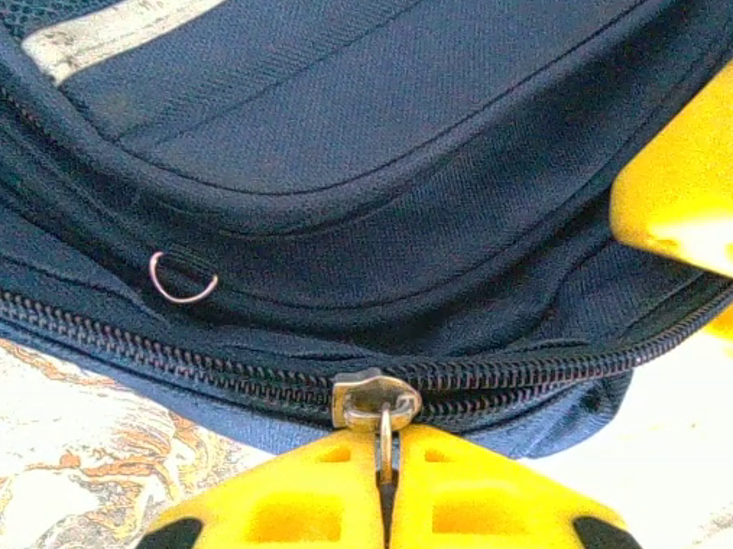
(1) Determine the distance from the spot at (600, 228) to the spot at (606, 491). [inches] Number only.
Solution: 5.1
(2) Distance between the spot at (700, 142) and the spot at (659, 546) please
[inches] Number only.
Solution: 7.8
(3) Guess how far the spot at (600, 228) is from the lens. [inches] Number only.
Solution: 5.7
